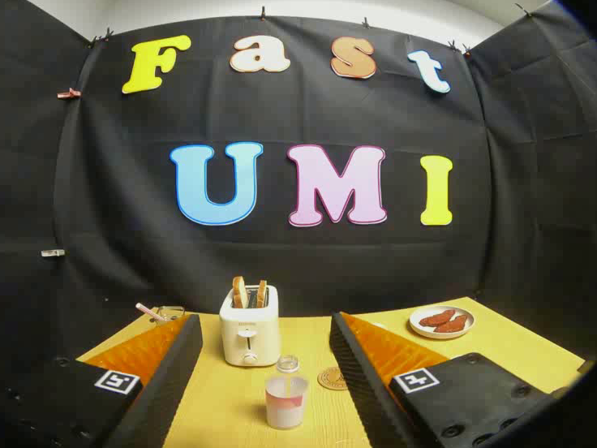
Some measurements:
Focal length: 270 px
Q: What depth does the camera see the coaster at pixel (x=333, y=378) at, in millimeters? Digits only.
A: 451
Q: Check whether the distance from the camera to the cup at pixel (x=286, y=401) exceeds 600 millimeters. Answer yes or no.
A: no
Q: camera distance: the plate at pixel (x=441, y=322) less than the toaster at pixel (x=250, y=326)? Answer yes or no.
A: no
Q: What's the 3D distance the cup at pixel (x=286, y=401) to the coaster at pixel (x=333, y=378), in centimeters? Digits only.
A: 21.6
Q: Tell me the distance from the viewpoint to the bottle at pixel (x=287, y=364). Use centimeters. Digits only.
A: 29.5
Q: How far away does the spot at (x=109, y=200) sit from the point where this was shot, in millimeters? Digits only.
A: 744
